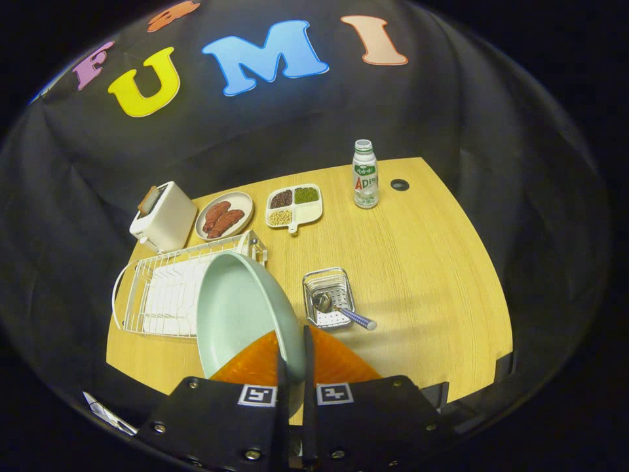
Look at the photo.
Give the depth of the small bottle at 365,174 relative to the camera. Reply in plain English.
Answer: The small bottle at 365,174 sits 18 inches from the camera.
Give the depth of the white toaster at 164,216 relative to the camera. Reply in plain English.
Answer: The white toaster at 164,216 sits 20 inches from the camera.
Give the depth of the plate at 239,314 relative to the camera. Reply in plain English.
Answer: The plate at 239,314 sits 8 inches from the camera.
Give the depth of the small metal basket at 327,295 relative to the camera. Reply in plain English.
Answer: The small metal basket at 327,295 sits 15 inches from the camera.
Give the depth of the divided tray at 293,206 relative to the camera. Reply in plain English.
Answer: The divided tray at 293,206 sits 23 inches from the camera.
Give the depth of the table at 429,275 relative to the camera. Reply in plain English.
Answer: The table at 429,275 sits 15 inches from the camera.
